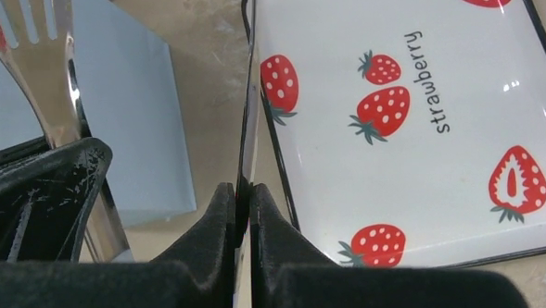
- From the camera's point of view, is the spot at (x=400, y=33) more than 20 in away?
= no
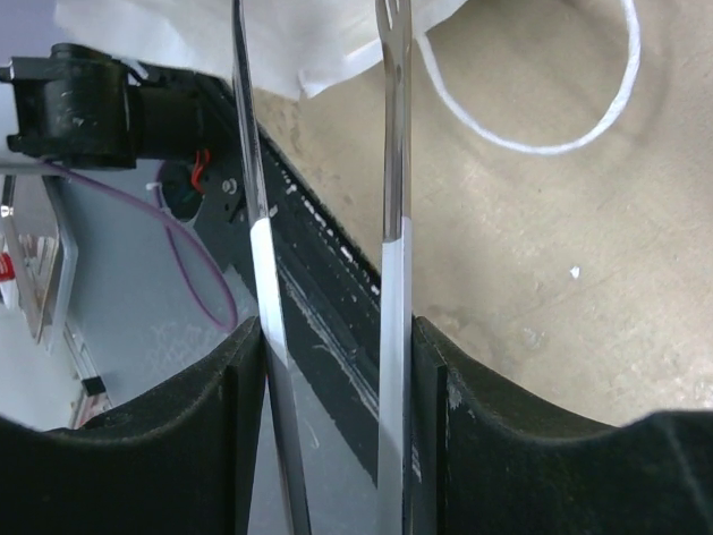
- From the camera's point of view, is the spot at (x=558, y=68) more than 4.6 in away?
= yes
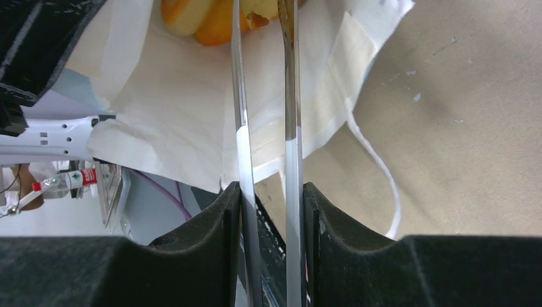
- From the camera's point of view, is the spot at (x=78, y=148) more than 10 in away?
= yes
